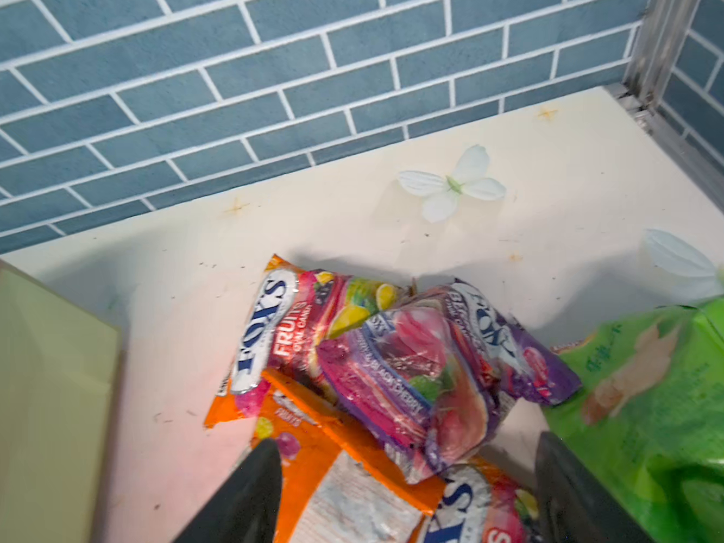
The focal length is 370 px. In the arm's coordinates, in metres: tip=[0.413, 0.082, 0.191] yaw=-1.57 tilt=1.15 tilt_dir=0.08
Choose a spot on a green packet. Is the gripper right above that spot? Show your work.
Green packet: pixel (717, 411)
Spot straight below the gripper: (444, 511)
Error right in the image: about 0.113 m
Error up in the image: about 0.021 m
Image right, in the arm's axes = (cos(yaw), sin(yaw)) = (cos(-1.57), sin(-1.57)) = (0.001, -1.000)
Image up, in the arm's axes = (-sin(yaw), cos(yaw)) = (1.000, 0.001)
Move = error right * image right + error up * image up = 0.113 * (0.001, -1.000) + 0.021 * (1.000, 0.001) = (0.021, -0.113) m
Goal = tip + move = (0.413, 0.082) + (0.021, -0.113) = (0.434, -0.031) m
Distance to move = sqrt(0.021^2 + (-0.113)^2) = 0.115 m
Lined up (within 0.02 m)? 0.115 >= 0.02, so no
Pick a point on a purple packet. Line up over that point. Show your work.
Purple packet: pixel (435, 371)
Spot straight below the gripper: (444, 511)
Error right in the image: about 0.002 m
Error up in the image: about 0.061 m
Image right, in the arm's axes = (cos(yaw), sin(yaw)) = (cos(-1.57), sin(-1.57)) = (0.001, -1.000)
Image up, in the arm's axes = (-sin(yaw), cos(yaw)) = (1.000, 0.001)
Move = error right * image right + error up * image up = 0.002 * (0.001, -1.000) + 0.061 * (1.000, 0.001) = (0.061, -0.002) m
Goal = tip + move = (0.413, 0.082) + (0.061, -0.002) = (0.474, 0.080) m
Distance to move = sqrt(0.061^2 + (-0.002)^2) = 0.061 m
Lined up to begin with (within 0.02 m)? 0.061 >= 0.02, so no
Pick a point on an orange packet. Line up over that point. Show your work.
Orange packet: pixel (322, 427)
Spot straight below the gripper: (444, 511)
Error right in the image: about -0.070 m
Error up in the image: about 0.040 m
Image right, in the arm's axes = (cos(yaw), sin(yaw)) = (cos(-1.57), sin(-1.57)) = (0.001, -1.000)
Image up, in the arm's axes = (-sin(yaw), cos(yaw)) = (1.000, 0.001)
Move = error right * image right + error up * image up = -0.070 * (0.001, -1.000) + 0.040 * (1.000, 0.001) = (0.040, 0.070) m
Goal = tip + move = (0.413, 0.082) + (0.040, 0.070) = (0.453, 0.152) m
Distance to move = sqrt(0.040^2 + 0.070^2) = 0.081 m
Lined up to begin with (within 0.02 m)? 0.081 >= 0.02, so no
